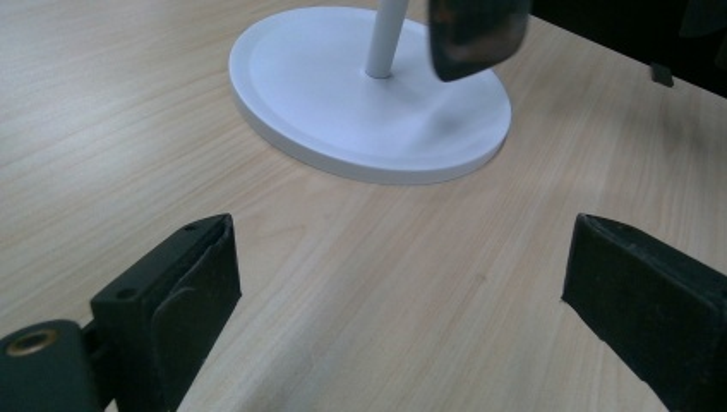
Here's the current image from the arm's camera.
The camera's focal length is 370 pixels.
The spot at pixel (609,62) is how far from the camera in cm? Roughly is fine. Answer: It's about 40 cm away.
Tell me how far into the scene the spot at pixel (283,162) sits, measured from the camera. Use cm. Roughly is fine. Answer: Estimated at 21 cm.
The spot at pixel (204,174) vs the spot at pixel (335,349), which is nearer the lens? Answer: The spot at pixel (335,349) is closer to the camera.
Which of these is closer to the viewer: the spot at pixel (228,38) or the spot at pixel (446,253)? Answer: Going with the spot at pixel (446,253).
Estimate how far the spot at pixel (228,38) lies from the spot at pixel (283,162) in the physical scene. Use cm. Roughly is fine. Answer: Somewhere around 14 cm.
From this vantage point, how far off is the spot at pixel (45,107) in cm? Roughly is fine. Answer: About 21 cm.
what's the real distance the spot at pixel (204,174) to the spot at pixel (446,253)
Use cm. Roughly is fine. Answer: Somewhere around 13 cm.
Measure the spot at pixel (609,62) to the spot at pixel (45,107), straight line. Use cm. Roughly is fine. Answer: The distance is about 50 cm.
